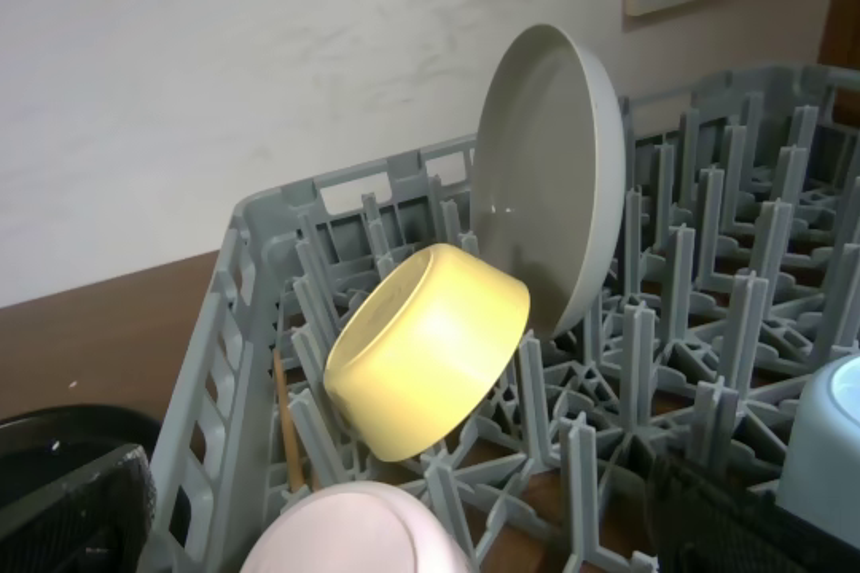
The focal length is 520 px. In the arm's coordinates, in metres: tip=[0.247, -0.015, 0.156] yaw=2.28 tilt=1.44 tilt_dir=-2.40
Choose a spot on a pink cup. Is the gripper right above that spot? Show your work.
Pink cup: pixel (354, 534)
Where the gripper would land: below the image
Error right in the image ≈ -0.020 m
Error up in the image ≈ 0.016 m
Image right, in the arm's axes = (cos(yaw), sin(yaw)) = (cos(2.28), sin(2.28)) = (-0.651, 0.759)
Image up, in the arm's axes = (-sin(yaw), cos(yaw)) = (-0.759, -0.651)
Move = error right × image right + error up × image up = -0.020 × (-0.651, 0.759) + 0.016 × (-0.759, -0.651) = (0.001, -0.026) m
Goal = tip + move = (0.247, -0.015) + (0.001, -0.026) = (0.248, -0.041) m
Distance to move = √(0.001² + (-0.026)²) = 0.026 m
Lined up (within 0.02 m)? 0.026 ≥ 0.02, so no
